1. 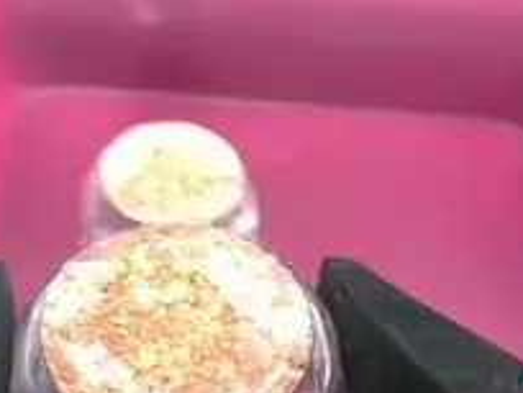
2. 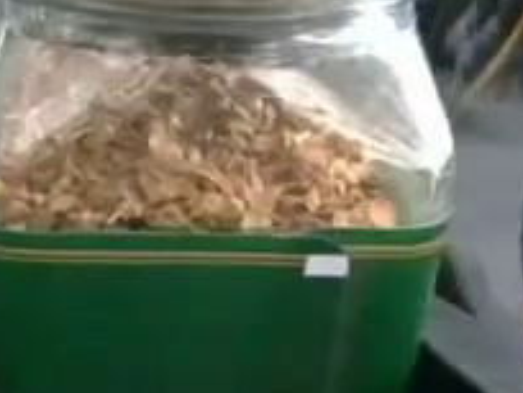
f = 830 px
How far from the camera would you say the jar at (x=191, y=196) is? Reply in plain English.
7.0 cm, roughly.
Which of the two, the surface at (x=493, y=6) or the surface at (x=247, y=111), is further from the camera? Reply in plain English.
The surface at (x=493, y=6) is the farther one.
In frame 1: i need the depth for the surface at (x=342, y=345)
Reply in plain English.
The camera is 9.7 cm from the surface at (x=342, y=345).
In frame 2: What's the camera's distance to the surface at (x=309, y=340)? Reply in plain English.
Depth: 7.6 cm.
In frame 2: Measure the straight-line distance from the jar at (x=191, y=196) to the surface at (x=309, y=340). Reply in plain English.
Looks like 1.7 cm.
